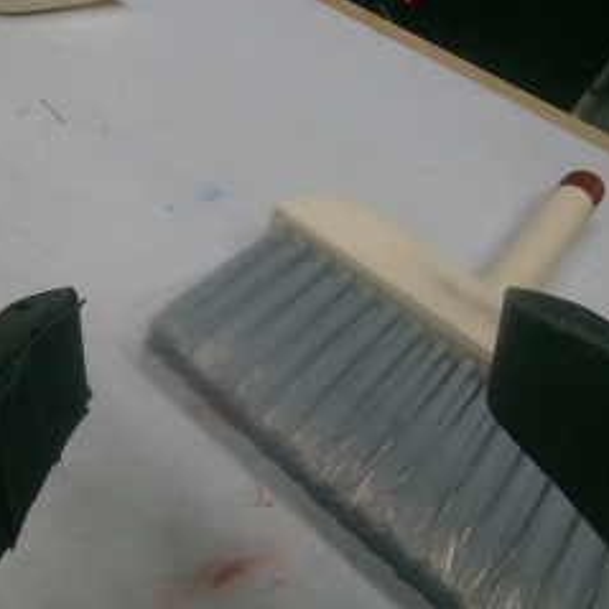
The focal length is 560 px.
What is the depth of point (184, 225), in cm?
21.8
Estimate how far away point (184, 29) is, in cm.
35.0
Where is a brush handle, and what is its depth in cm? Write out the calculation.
Location: (549, 230)
Edge pixels: (529, 219), (567, 249)
Apparent size = sqrt((567 - 529)^2 + (249 - 219)^2) = 48 px
True size ≈ 2.0 cm
Distance = focal length * true size / apparent size = 560 * 2.0 / 48 = 23.3 cm
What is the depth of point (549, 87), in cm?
152.4
